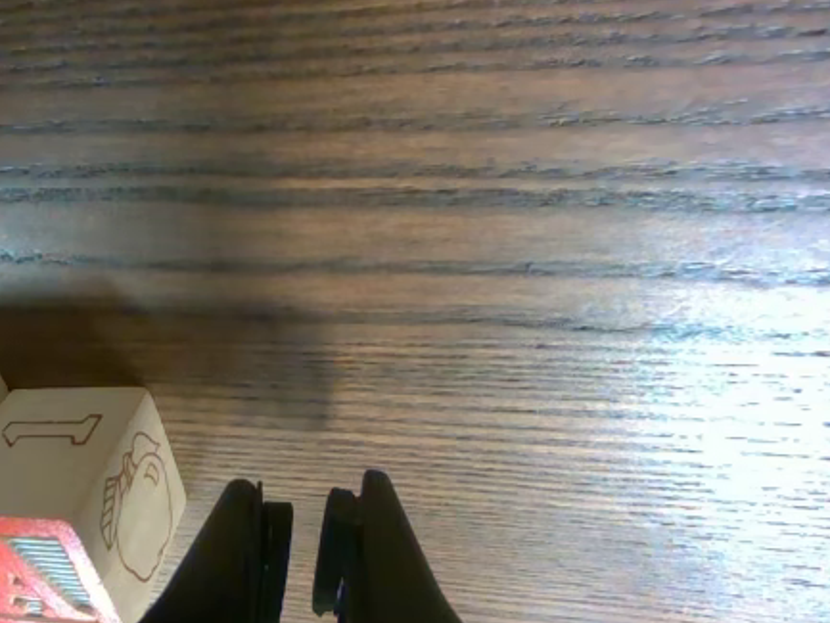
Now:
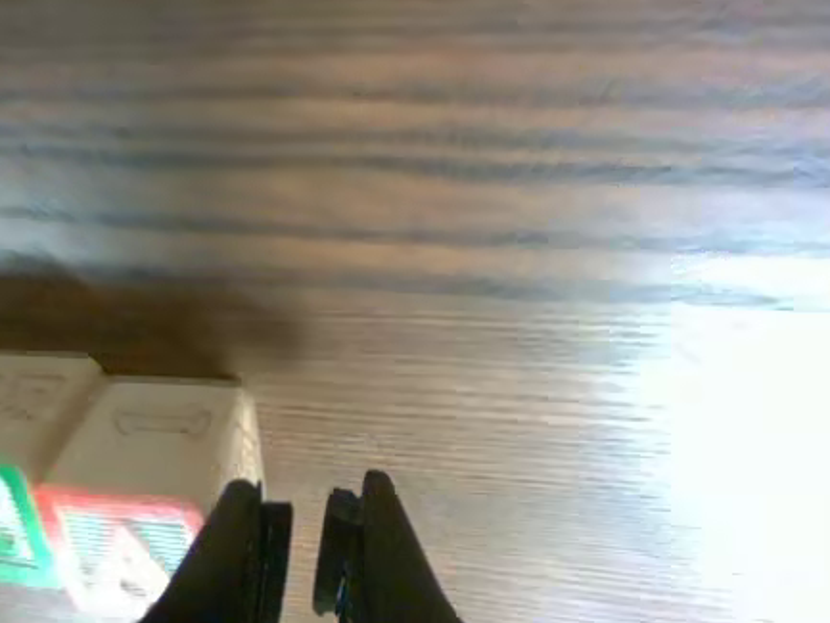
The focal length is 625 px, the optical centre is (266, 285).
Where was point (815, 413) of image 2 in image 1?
[641, 435]
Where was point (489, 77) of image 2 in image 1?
[265, 107]
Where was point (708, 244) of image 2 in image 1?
[509, 270]
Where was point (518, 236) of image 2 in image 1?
[323, 265]
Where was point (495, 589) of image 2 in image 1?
hidden
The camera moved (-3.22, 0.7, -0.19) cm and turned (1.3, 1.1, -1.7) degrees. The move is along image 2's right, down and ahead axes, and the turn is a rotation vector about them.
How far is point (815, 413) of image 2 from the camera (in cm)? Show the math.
Same point in image 1: (641, 435)
Lens distortion: small
Without the rotation = (641, 435) rotated by (-1.3, -1.1, 1.7) degrees = (622, 459)
Shift in x = 622 − 815 = -193 px
Pixels from centre = 622 − 266 = 356 px
Depth = (focal length × move right − pixels from centre × move ahead) ÷ shift = (625 × (-3.22) − 356 × (-0.19)) ÷ (-193) = (-2012.5 − (-67.64)) ÷ (-193) = -1944.86 ÷ (-193) = 10.1 cm
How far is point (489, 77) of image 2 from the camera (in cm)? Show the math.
Same point in image 1: (265, 107)
Lens distortion: small
Without the rotation = (265, 107) rotated by (-1.3, -1.1, 1.7) degrees = (258, 122)
Shift in x = 258 − 489 = -231 px
Pixels from centre = 258 − 266 = -8 px
Depth = (focal length × move right − pixels from centre × move ahead) ÷ shift = (625 × (-3.22) − (-8) × (-0.19)) ÷ (-231) = (-2012.5 − 1.52) ÷ (-231) = -2014.02 ÷ (-231) = 8.7 cm
